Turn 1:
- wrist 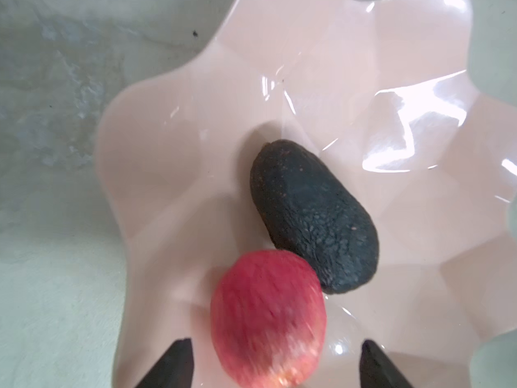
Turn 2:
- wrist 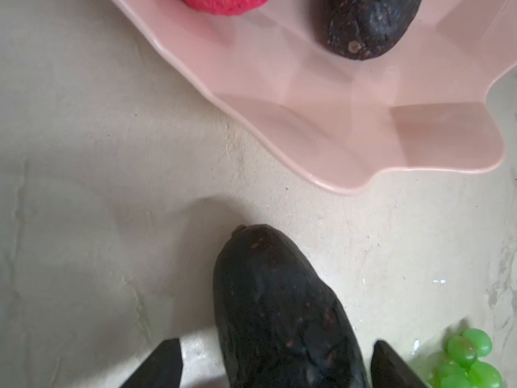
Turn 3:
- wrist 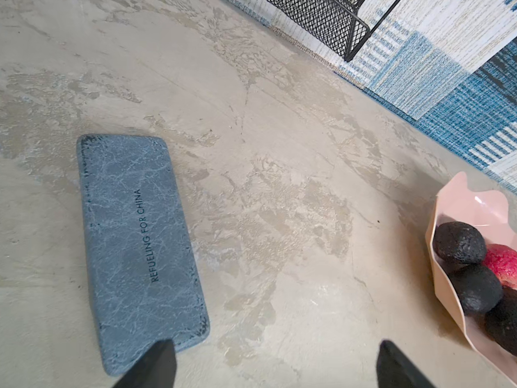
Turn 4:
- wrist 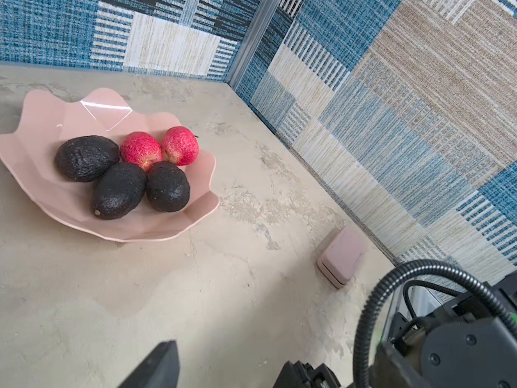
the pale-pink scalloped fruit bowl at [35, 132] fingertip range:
15.3 inches
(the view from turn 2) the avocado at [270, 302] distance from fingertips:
0.7 inches
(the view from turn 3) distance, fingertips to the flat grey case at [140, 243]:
5.4 inches
